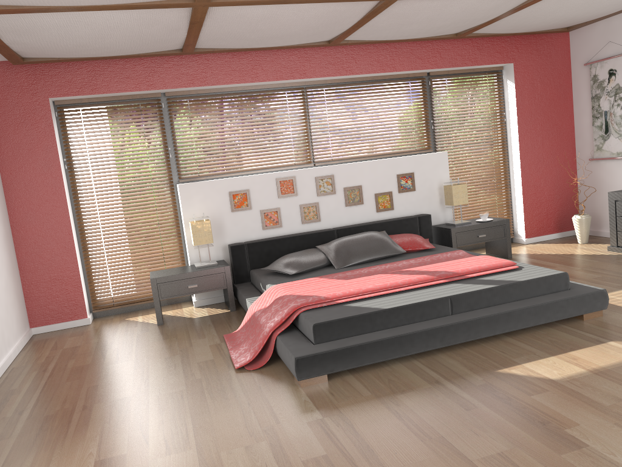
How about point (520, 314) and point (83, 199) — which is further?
point (83, 199)

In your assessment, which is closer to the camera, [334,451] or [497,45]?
[334,451]

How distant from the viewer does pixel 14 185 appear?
4810 mm

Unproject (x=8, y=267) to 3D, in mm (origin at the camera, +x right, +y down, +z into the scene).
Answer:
(-2567, 291, 4575)

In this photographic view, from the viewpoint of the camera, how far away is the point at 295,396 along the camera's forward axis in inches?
116

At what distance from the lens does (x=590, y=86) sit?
613 cm

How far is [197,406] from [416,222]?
133 inches

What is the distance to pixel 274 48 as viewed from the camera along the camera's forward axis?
5102 millimetres

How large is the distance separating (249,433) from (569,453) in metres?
1.40

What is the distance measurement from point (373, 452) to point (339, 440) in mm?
189

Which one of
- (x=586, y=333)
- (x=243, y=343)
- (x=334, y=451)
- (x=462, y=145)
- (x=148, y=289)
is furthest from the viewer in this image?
(x=462, y=145)

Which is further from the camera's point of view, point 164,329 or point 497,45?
point 497,45

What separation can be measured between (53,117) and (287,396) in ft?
11.6

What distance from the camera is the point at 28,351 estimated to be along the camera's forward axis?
4.44m

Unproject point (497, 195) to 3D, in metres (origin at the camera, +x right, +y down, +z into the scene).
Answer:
(2.24, -0.46, 6.47)

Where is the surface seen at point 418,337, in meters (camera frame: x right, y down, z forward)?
(0.64, 0.62, 3.22)

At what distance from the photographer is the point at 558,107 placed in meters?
6.38

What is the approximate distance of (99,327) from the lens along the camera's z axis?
4.93 meters

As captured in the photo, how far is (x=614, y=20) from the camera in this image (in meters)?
5.72

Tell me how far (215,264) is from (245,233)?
52cm

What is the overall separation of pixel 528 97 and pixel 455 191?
5.36 ft

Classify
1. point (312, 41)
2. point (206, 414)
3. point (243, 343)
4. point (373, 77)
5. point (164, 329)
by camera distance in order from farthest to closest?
1. point (373, 77)
2. point (312, 41)
3. point (164, 329)
4. point (243, 343)
5. point (206, 414)

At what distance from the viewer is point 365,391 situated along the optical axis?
2906mm
